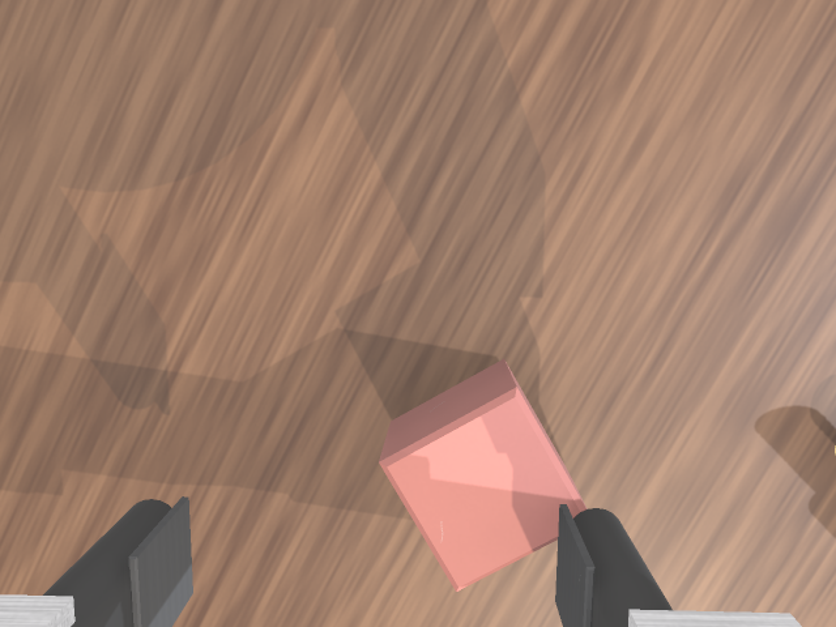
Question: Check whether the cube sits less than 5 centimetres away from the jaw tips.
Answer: Yes.

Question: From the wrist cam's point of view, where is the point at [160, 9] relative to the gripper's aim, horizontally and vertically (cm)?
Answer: In its own frame, the gripper should go toward the point at [160, 9] by 4.5 centimetres left and 9.9 centimetres up.

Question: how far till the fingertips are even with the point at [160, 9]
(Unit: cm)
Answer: Projected onto the approach axis, the distance from the fingertips to the point at [160, 9] comes to 3.2 centimetres.

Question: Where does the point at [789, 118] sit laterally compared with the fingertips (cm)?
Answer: The lateral shift required before the jaws line up with the point at [789, 118] is 8.1 centimetres right.

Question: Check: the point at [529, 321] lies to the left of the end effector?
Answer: No.

